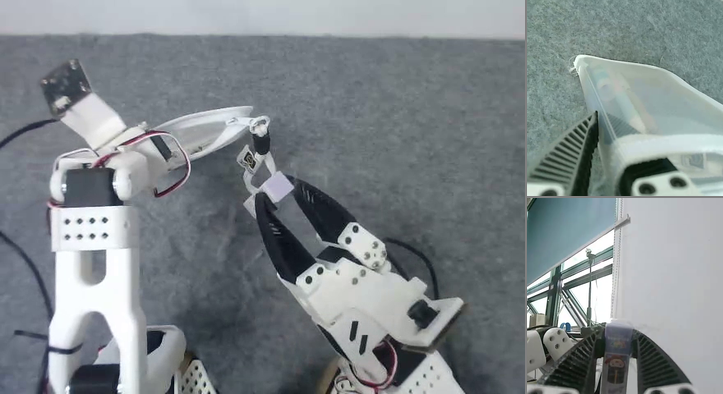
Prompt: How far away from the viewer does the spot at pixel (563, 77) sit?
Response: 9.9 inches

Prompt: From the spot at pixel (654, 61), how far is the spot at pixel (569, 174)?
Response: 9.6 inches

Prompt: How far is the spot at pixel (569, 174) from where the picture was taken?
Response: 3.3 inches

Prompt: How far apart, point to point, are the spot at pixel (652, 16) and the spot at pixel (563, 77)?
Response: 6.5 inches

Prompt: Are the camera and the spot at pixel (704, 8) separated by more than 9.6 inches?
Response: yes

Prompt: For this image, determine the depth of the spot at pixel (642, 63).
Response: 11.5 inches

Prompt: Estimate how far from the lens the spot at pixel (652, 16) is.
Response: 12.1 inches

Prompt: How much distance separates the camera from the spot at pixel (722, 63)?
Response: 13.5 inches

